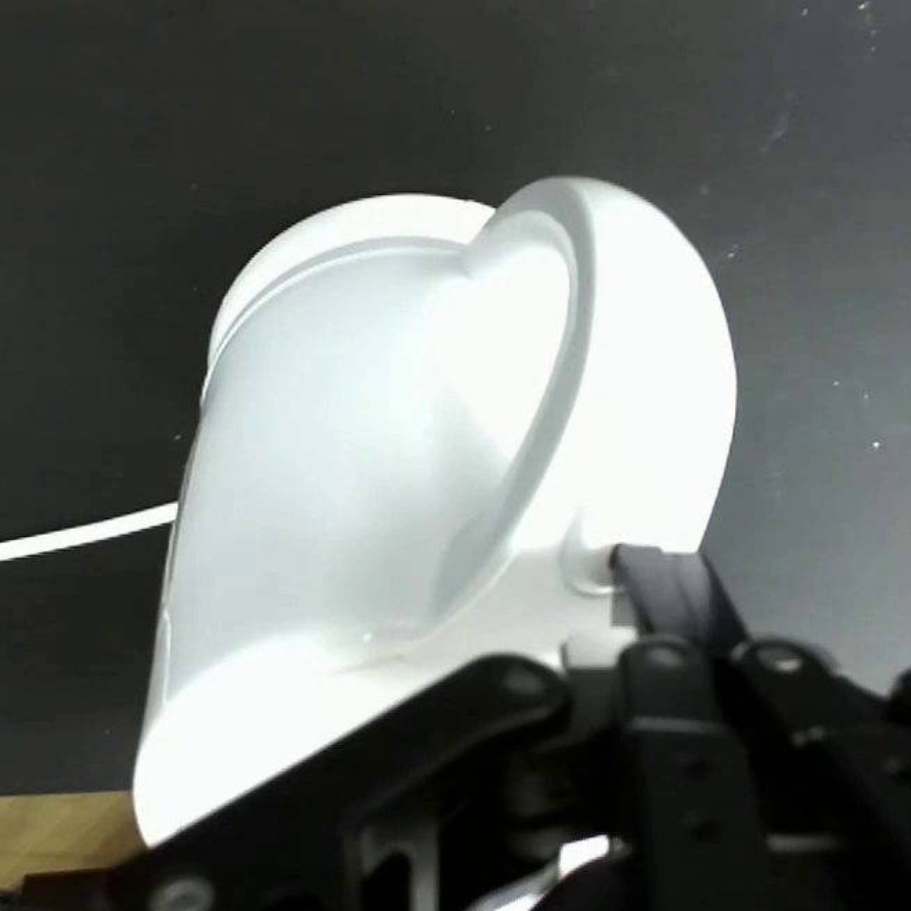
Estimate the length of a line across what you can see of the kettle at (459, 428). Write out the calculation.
True span ~ 13.2 cm
Opposite edges: (169, 558), (722, 311)
Span in the image = sqrt((722 - 169)**2 + (558 - 311)**2) = 606 px
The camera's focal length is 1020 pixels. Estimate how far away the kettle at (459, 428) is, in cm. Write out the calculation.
Distance from the camera = focal length * true span / span in the image = 1020 * 13.2 / 606 = 22.2 cm
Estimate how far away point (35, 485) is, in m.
0.376
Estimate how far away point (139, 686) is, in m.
0.454
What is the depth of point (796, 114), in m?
0.306
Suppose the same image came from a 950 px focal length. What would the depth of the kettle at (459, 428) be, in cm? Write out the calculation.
Distance from the camera = focal length * true span / span in the image = 950 * 13.2 / 606 = 20.7 cm
